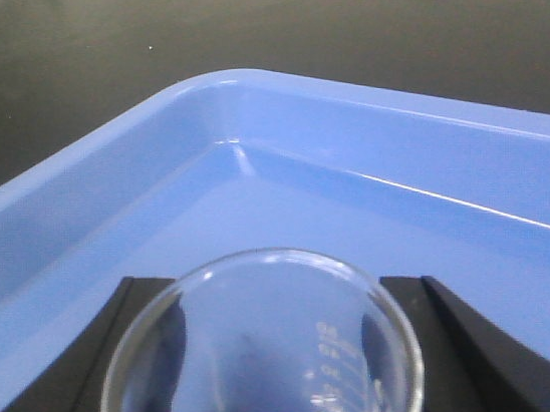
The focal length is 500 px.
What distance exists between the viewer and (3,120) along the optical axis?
0.33m

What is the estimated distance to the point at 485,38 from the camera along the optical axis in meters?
0.32

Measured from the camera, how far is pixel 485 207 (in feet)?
0.61

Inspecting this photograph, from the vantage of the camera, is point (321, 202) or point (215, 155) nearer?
point (321, 202)

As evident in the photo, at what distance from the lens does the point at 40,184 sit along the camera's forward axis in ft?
0.62

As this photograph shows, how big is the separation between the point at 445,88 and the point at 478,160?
0.11 metres

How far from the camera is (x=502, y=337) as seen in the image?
8.5 cm

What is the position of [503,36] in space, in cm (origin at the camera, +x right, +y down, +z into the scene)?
(14.5, -10.8, 31.4)

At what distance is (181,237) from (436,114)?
0.11m

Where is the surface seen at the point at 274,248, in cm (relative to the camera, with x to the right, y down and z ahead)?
(0.0, 1.7, 19.9)

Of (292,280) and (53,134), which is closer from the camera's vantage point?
(292,280)

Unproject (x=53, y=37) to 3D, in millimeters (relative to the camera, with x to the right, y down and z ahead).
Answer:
(-207, -158, 463)

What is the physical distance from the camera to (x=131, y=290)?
4.05 inches

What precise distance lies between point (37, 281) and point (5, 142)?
0.505ft

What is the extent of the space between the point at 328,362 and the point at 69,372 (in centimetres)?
5.9

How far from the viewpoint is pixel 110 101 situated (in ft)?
1.07

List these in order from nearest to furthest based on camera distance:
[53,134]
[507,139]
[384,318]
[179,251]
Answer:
[384,318] < [507,139] < [179,251] < [53,134]

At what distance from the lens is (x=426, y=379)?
0.08 metres

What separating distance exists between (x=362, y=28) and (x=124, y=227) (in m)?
0.24

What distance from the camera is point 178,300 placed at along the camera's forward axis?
101 millimetres

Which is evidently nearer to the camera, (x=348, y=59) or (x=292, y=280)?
(x=292, y=280)

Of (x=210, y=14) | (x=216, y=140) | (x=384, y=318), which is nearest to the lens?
(x=384, y=318)
